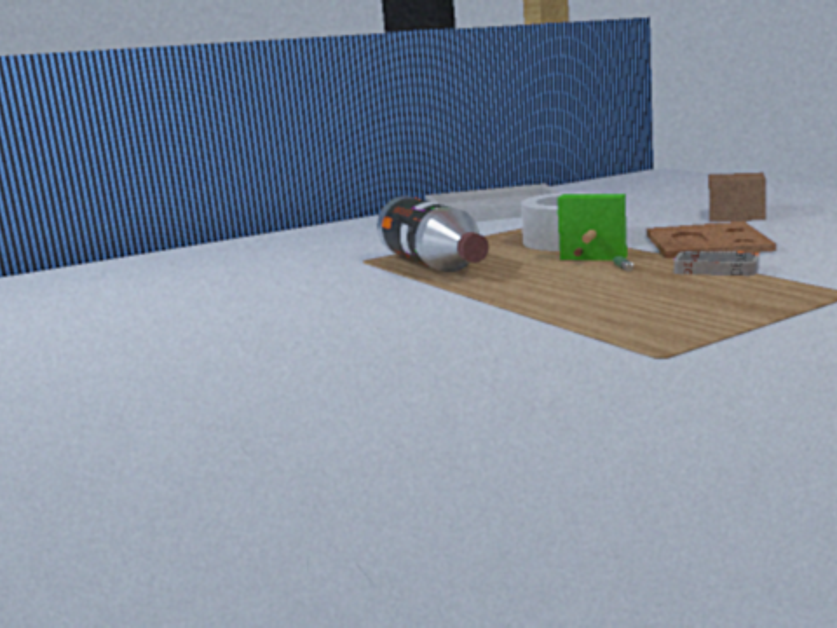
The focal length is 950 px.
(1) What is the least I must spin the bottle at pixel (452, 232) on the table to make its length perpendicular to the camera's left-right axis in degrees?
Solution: roughly 24°
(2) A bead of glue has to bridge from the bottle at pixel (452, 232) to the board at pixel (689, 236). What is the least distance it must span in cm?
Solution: roughly 18.9 centimeters
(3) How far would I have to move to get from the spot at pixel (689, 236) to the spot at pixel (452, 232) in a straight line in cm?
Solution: roughly 28.7 centimeters
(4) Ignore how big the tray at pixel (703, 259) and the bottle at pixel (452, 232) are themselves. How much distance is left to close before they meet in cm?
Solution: roughly 18.6 centimeters
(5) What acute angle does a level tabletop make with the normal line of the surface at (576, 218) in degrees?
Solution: roughly 0°
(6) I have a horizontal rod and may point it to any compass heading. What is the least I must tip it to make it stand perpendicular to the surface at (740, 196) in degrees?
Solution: roughly 0°
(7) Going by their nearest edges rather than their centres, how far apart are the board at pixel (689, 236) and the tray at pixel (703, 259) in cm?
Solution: roughly 2.8 centimeters
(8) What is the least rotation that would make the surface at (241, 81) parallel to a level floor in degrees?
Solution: roughly 90°
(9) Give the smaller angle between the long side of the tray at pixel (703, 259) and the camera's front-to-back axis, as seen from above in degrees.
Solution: roughly 63°
